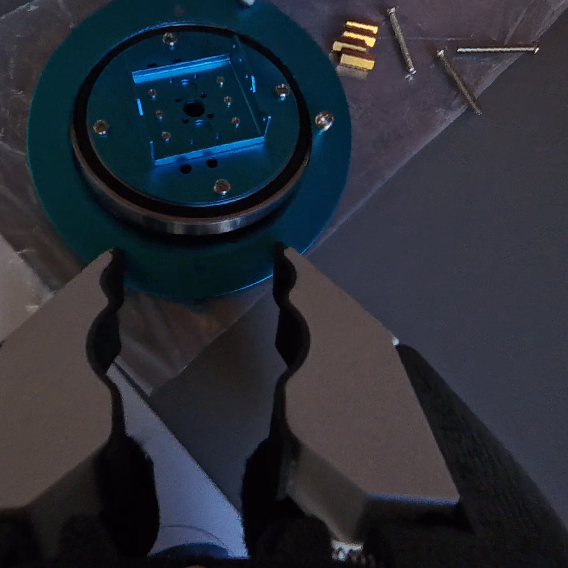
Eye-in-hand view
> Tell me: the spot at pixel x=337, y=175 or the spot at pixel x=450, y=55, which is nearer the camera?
the spot at pixel x=337, y=175
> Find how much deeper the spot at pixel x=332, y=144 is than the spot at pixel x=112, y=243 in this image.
~27 millimeters
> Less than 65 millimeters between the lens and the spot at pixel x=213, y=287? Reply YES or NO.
NO
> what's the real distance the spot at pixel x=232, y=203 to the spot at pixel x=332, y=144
~48 millimeters
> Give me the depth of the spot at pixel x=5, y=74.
~172 millimeters
